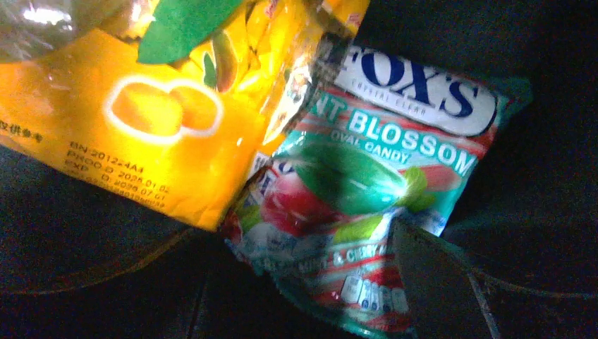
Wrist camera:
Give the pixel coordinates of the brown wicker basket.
I'd need a view that shows the brown wicker basket, and this one doesn't.
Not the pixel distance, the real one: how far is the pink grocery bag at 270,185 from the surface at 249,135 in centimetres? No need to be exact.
I don't see any pink grocery bag in this image.
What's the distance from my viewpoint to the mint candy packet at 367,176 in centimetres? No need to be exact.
13 centimeters.
